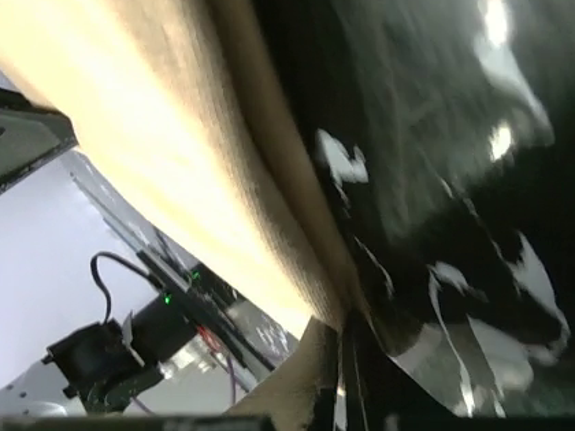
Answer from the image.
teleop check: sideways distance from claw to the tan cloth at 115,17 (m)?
left: 0.045 metres
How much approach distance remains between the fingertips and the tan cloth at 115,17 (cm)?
roughly 2.4 centimetres
